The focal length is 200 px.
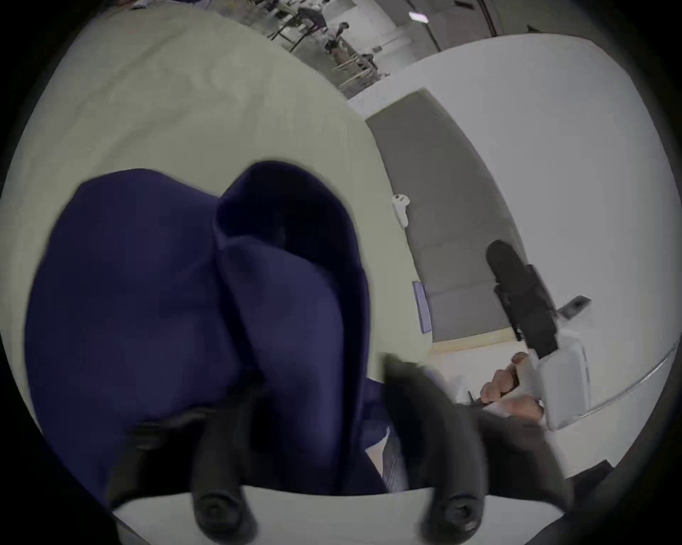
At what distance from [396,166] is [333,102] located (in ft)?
1.209

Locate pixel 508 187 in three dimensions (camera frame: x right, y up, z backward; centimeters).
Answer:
(60.9, 31.5, -52.7)

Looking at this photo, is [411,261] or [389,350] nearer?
[389,350]

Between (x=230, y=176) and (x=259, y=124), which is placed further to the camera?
(x=259, y=124)

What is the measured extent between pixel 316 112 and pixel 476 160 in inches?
22.50

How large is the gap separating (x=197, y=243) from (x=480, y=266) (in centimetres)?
68.7

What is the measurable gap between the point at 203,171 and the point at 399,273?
484 millimetres

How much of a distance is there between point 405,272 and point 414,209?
275 millimetres

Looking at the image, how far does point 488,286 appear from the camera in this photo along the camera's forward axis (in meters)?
0.522

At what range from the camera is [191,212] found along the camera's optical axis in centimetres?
11.7

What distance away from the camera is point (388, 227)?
55.9cm

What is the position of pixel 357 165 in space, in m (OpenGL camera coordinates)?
(0.046, 0.304, -0.518)

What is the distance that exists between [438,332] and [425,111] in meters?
0.945

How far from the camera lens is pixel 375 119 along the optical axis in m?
0.842

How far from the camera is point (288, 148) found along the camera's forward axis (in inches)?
11.46

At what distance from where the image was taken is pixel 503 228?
1.647 ft

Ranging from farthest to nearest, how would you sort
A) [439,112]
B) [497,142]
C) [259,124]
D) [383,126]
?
[383,126] → [439,112] → [497,142] → [259,124]

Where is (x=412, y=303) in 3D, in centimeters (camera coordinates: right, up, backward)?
(20.5, -8.6, -55.8)

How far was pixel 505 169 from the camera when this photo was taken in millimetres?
527

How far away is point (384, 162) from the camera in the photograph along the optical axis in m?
0.790

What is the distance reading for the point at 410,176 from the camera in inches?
28.00

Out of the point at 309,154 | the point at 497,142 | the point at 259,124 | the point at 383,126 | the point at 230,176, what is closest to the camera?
the point at 230,176

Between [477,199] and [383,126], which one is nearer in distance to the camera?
[477,199]
